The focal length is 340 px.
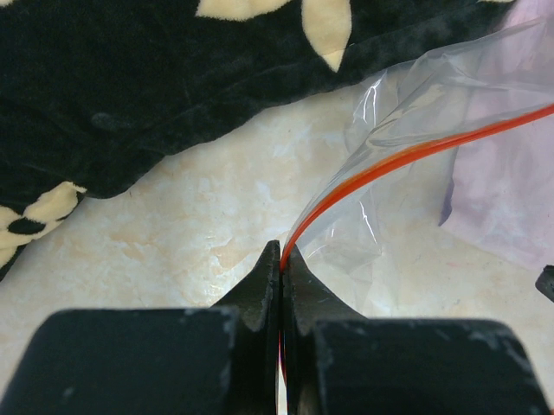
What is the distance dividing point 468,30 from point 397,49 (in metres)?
0.060

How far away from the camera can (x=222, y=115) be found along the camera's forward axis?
0.302 meters

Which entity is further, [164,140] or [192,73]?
[164,140]

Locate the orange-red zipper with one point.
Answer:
(381, 169)

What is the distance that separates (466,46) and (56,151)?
352 millimetres

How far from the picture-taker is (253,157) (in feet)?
1.181

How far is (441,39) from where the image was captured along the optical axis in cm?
27.9

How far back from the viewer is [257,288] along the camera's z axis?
9.5 cm

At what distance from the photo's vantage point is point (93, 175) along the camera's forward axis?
0.303 metres

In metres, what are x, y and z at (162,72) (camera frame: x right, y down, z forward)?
(-0.088, -0.100, 0.247)

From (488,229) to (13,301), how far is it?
20.80 inches

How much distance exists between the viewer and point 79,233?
392 millimetres

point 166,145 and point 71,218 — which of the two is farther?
point 71,218

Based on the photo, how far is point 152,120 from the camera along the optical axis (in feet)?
0.938

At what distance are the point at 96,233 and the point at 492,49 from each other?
1.438 ft

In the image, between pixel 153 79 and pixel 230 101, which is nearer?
pixel 153 79

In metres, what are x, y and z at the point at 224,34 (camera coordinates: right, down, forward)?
(-0.040, -0.122, 0.236)

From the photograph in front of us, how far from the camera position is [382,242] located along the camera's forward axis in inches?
13.08
